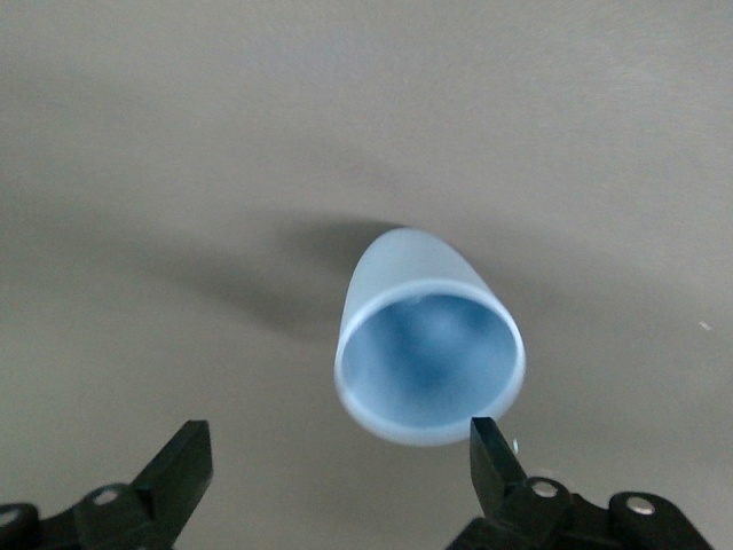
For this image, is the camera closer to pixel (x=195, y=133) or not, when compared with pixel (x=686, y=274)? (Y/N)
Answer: Y
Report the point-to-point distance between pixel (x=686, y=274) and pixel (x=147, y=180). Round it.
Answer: 33cm
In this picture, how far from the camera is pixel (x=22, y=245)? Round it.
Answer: 26cm
